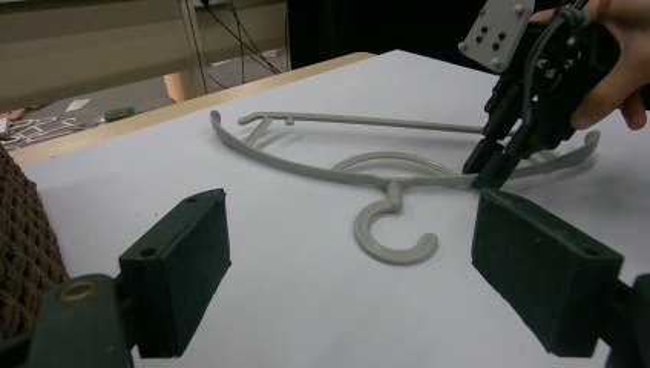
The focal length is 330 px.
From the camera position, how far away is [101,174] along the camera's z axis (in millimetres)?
334

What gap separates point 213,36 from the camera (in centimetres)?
160.2

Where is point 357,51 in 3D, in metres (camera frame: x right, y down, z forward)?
(0.142, -0.576, 1.442)

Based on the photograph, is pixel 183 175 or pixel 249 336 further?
pixel 183 175

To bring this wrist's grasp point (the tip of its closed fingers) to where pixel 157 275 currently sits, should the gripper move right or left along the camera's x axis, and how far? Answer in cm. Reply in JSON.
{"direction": "left", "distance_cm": 4.2}

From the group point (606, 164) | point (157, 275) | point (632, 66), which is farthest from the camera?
point (606, 164)

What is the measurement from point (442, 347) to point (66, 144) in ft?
1.563

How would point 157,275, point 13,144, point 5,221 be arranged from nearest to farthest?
point 157,275
point 5,221
point 13,144

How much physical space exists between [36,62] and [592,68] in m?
1.698

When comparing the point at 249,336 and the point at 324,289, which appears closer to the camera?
the point at 249,336

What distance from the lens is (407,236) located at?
26.4 cm

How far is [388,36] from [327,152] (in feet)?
3.523

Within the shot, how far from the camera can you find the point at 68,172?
0.335 metres

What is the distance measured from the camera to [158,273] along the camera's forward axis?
6.4 cm

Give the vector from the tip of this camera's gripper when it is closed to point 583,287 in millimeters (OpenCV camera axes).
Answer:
(42, 13, -48)

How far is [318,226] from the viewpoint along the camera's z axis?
10.76 inches

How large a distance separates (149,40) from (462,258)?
1654 mm

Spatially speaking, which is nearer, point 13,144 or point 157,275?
point 157,275

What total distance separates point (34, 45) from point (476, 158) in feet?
5.312

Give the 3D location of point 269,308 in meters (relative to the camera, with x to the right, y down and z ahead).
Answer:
(-0.036, 0.080, 0.213)

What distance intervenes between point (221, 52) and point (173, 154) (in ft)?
4.891

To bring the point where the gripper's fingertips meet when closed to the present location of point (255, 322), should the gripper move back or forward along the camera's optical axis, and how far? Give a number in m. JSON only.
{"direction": "forward", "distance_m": 0.092}

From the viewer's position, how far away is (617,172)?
0.332 m

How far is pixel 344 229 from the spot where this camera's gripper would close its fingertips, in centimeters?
16.0

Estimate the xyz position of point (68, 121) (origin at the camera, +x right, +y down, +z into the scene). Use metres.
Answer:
(-1.450, -0.350, 1.859)

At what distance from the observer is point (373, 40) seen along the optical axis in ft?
4.403

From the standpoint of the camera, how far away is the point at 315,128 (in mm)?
409
